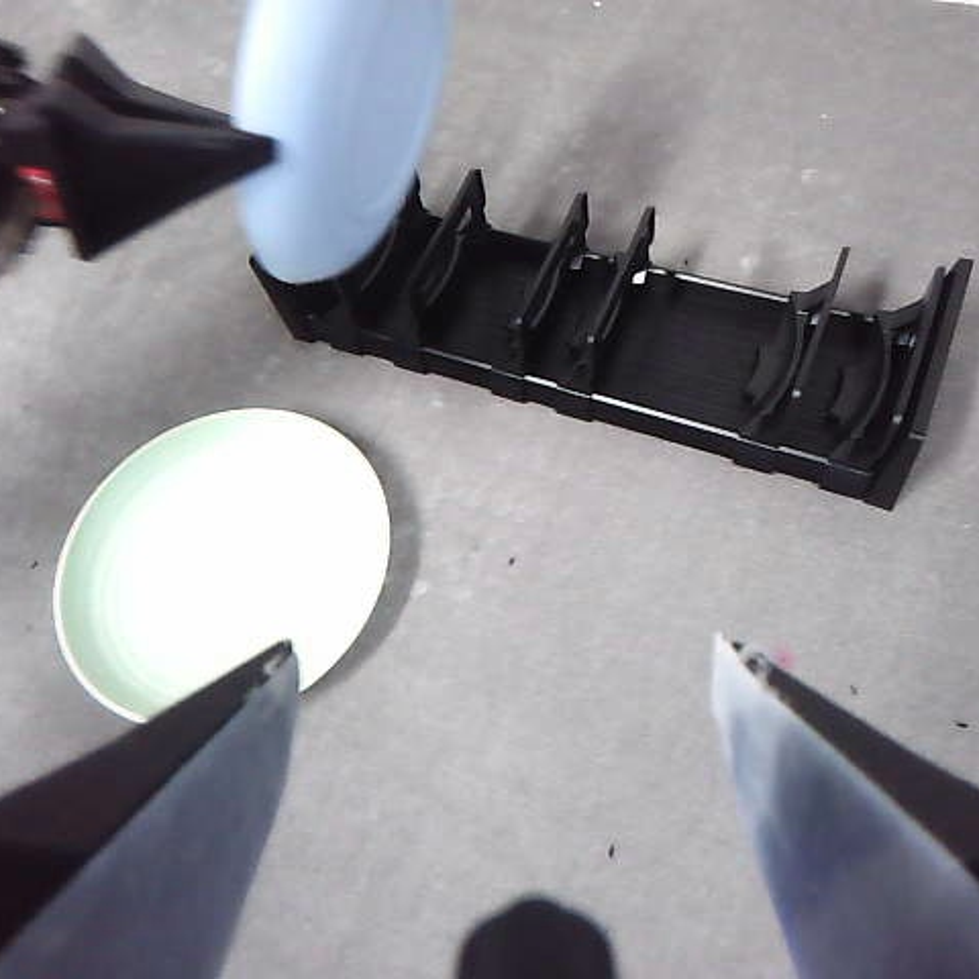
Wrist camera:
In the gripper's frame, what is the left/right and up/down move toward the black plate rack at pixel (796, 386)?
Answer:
Right: 0.151 metres, then down: 0.061 metres.
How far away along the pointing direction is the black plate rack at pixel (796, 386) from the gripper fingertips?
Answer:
0.392 metres.
